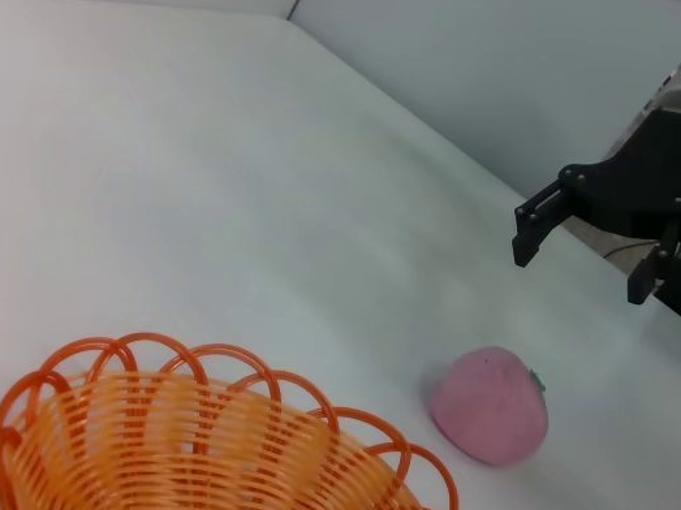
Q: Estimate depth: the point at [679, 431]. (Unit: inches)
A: 22.8 inches
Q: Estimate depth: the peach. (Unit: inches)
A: 15.6 inches
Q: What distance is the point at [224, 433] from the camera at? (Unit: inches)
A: 11.4 inches
